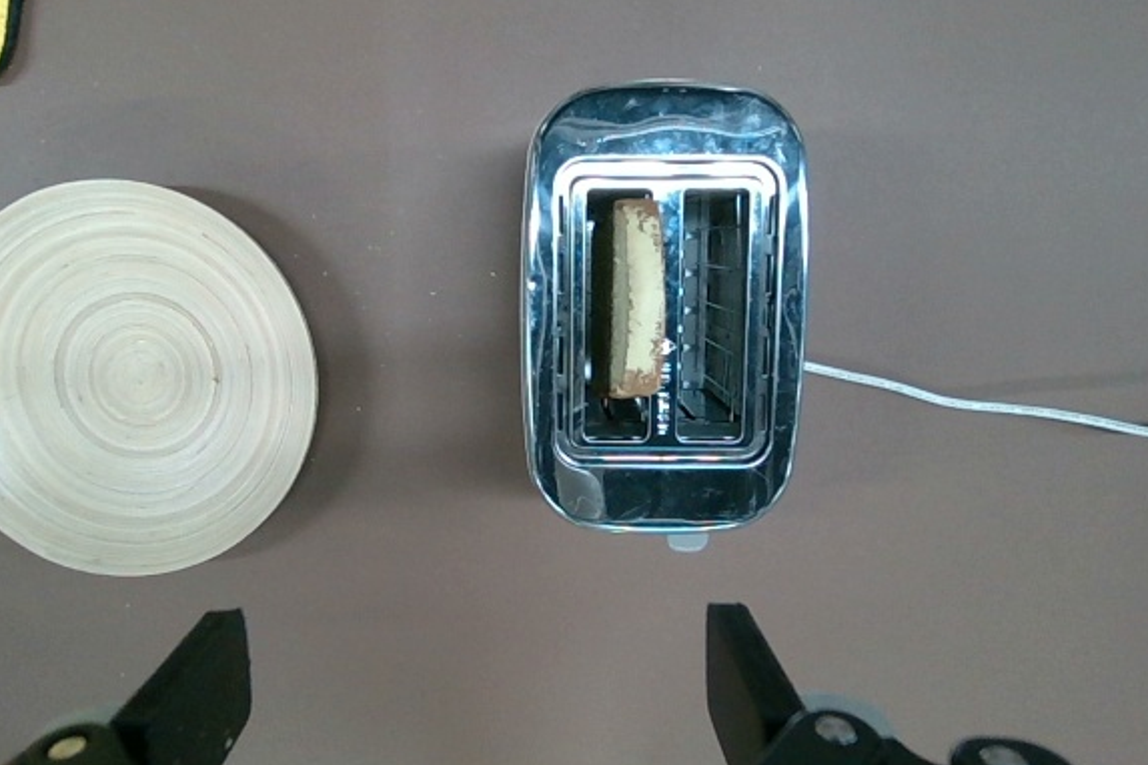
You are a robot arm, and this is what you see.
Query: What's the actual width across the toaster located at 668,479? Roughly is fine.
Result: 16 cm
Query: In the real world, how long is the toaster located at 668,479? Roughly is fine.
Result: 25 cm
Query: The toast located at 634,295 is how far from the plate located at 117,377? Roughly is fine.
Result: 43 cm
